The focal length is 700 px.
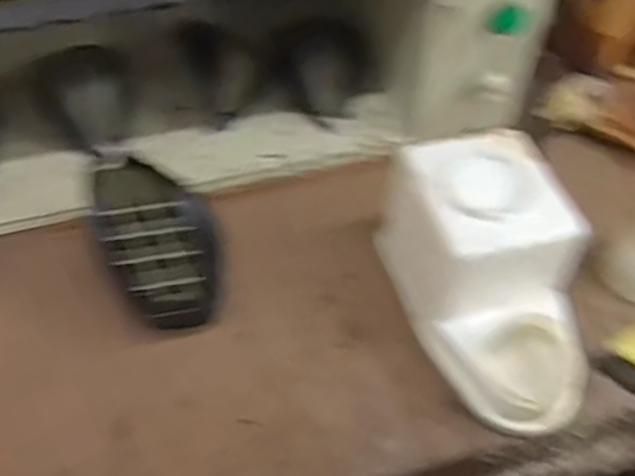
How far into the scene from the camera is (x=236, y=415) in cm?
50.9

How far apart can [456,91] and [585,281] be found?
0.21 metres

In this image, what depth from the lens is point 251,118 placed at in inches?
27.67

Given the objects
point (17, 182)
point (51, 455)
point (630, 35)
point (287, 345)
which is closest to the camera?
point (51, 455)

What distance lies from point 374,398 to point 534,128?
1.122 ft

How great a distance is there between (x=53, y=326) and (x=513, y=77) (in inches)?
17.95

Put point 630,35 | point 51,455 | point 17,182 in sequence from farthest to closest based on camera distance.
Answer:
point 630,35
point 17,182
point 51,455

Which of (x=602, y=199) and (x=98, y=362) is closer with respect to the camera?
(x=98, y=362)

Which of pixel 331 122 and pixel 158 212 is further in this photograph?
pixel 331 122

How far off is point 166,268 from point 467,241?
0.744ft

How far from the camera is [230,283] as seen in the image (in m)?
0.57

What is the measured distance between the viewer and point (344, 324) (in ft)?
1.82

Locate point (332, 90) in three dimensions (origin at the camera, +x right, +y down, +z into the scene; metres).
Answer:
(0.015, -0.149, 0.712)

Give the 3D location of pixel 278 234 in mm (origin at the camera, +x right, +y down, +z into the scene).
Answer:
(-34, -3, 600)

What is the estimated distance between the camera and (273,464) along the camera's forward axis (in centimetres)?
48.7

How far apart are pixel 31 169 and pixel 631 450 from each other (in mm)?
581

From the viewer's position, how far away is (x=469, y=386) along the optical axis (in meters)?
0.51

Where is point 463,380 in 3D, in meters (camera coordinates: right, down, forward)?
(0.107, 0.104, 0.514)

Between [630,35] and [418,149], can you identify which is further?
[630,35]

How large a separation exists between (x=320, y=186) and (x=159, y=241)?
16.6 cm

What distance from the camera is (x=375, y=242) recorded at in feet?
1.98

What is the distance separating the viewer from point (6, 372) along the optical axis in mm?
512

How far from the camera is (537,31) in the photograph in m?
0.65
